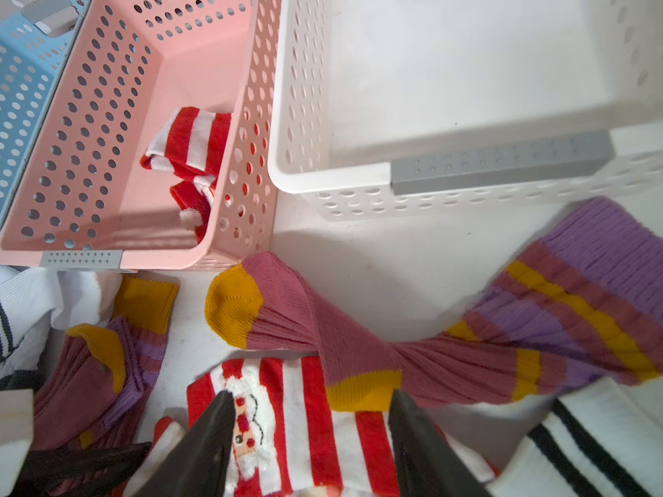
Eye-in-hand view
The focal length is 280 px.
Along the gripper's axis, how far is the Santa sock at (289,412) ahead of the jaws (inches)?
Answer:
2.0 inches along the approach axis.
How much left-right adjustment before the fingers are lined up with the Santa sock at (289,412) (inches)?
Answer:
0.5 inches to the left.
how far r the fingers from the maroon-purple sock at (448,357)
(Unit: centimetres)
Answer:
approx 9.7 centimetres
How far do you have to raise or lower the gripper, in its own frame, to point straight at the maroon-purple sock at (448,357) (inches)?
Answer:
Go 1.3 inches down.
